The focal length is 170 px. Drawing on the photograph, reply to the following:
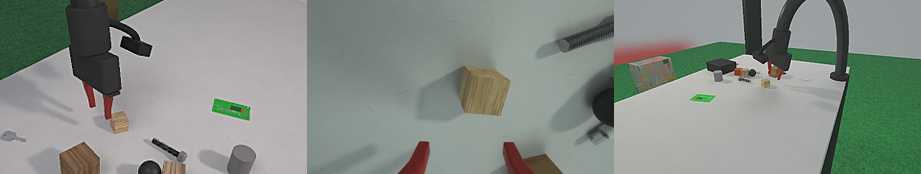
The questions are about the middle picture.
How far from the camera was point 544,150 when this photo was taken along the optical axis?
0.20m

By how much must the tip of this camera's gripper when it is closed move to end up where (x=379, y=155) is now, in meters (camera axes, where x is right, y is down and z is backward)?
(-0.081, 0.021, -0.038)

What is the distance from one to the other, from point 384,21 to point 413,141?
10.7 cm

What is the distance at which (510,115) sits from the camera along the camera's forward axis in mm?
174

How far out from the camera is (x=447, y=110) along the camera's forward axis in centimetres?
15.9

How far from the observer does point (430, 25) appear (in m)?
0.13

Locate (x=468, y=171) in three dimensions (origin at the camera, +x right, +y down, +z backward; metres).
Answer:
(0.009, 0.094, -0.191)

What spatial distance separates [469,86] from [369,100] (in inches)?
3.30

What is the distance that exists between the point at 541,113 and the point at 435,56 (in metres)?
0.12

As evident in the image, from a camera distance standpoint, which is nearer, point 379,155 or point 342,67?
point 342,67

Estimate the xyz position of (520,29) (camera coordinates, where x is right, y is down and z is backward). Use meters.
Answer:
(0.050, -0.048, -0.144)

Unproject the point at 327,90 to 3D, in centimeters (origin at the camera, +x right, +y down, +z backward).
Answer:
(-10.3, 0.3, -13.3)

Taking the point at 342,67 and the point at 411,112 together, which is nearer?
the point at 342,67

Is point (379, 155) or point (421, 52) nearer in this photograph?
point (421, 52)

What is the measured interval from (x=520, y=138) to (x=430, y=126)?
0.10 meters

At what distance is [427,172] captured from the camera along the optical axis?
0.595 feet

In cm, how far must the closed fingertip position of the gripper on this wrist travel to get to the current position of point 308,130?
13.0

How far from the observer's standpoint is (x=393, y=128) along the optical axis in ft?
0.51

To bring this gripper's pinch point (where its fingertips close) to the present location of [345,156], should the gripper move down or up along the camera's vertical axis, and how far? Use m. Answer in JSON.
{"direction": "down", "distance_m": 0.019}

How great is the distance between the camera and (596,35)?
5.61 inches

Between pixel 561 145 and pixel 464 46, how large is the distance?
168 millimetres

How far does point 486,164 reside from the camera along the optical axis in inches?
7.58

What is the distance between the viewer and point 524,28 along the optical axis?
14.4 centimetres

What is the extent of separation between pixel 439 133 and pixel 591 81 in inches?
6.43
